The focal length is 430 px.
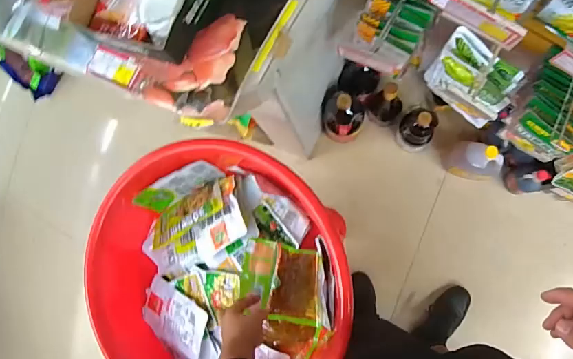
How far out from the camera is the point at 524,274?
3.855 ft

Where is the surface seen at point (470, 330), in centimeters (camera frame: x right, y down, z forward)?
(53.9, 46.1, 113.7)

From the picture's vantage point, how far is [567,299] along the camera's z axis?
331 millimetres

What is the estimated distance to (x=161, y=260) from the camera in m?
0.83

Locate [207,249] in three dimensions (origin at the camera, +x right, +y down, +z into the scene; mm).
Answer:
(-154, 124, 782)

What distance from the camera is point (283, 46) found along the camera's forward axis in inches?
20.02

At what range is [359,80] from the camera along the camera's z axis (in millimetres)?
1198

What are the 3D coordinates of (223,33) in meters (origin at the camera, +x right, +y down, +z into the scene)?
(-0.089, -0.177, 0.508)

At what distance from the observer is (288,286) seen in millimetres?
786

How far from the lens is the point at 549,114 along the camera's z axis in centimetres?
57.6

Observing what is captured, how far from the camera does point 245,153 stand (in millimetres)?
684

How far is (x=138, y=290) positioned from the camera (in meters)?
0.84
